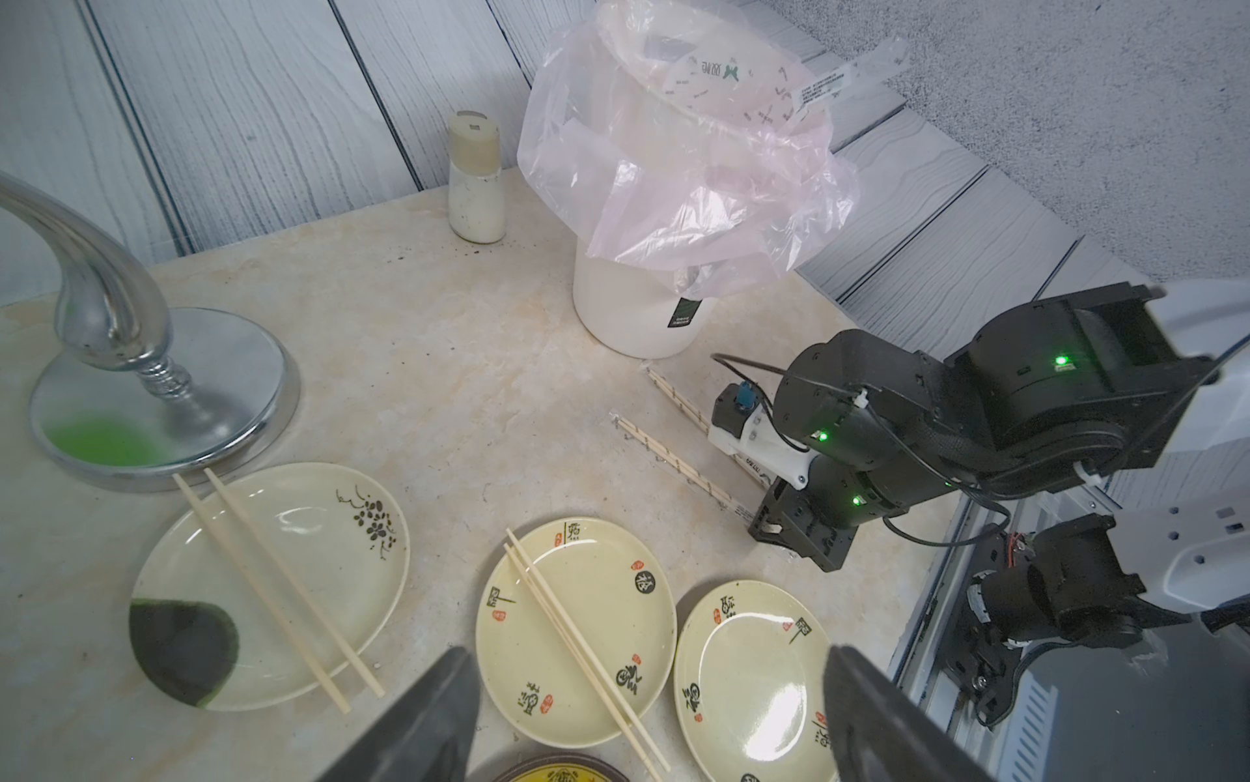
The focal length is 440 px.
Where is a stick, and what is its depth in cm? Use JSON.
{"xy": [197, 506], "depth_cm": 29.4}
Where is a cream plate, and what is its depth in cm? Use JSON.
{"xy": [601, 571], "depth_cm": 35.9}
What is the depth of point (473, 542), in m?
0.349
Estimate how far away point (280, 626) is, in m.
0.285
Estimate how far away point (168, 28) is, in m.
0.326
